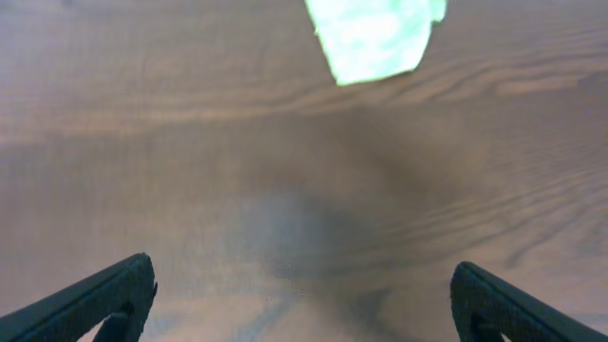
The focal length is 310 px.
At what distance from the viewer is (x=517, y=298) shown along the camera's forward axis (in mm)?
69

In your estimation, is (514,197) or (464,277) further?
(514,197)

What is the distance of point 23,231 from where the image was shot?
259 millimetres

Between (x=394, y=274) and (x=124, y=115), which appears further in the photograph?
(x=124, y=115)

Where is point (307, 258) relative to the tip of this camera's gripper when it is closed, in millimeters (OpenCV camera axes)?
(5, 37, 154)

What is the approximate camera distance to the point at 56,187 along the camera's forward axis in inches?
10.99

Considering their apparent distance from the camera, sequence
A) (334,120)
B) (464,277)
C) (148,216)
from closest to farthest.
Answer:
(464,277) < (148,216) < (334,120)

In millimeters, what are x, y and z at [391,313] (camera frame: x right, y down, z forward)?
(68, 107, 229)

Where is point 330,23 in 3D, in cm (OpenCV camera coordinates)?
(3.7, -18.6, 38.9)

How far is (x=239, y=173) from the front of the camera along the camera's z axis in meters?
0.288

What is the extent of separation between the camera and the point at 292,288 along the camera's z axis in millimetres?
237

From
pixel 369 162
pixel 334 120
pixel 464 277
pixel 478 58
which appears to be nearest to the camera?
pixel 464 277

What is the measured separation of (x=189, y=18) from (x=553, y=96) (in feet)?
1.481

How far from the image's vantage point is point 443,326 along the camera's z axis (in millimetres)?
224

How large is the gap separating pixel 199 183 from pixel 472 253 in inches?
9.56

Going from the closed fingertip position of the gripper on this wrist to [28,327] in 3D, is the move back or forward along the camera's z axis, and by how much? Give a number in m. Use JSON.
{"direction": "back", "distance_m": 0.039}

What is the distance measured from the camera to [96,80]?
1.140 feet

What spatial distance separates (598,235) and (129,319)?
348 mm

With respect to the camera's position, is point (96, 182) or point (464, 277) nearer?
point (464, 277)

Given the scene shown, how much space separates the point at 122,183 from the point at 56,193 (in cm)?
5.8

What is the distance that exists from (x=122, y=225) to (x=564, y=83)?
48.7 centimetres

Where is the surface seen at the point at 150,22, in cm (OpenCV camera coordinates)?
(-19.9, -19.4, 40.3)

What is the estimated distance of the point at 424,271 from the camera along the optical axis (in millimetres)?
244

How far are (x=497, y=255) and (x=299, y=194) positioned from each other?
0.171 metres

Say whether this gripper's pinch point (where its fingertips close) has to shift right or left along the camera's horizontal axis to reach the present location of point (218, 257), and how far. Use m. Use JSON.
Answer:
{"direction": "left", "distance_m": 0.066}

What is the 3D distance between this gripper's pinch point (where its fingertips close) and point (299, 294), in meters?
0.153

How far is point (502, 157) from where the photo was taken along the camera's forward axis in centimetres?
29.9
